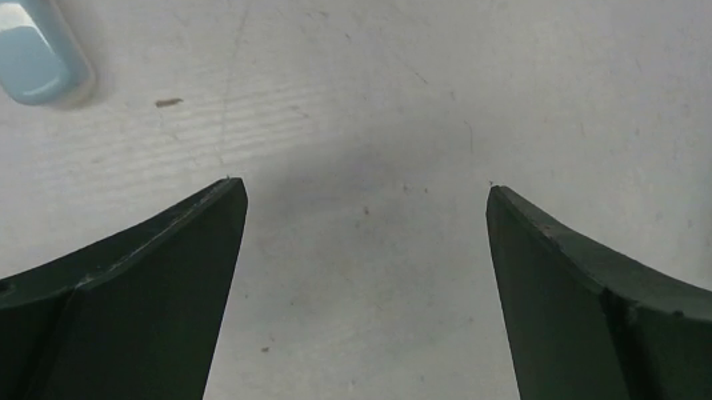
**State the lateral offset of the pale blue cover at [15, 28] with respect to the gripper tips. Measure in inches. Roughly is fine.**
left: 6 inches

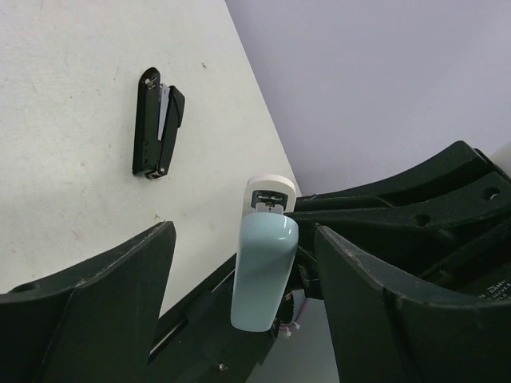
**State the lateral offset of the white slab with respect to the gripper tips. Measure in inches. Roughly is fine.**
left: 8 inches

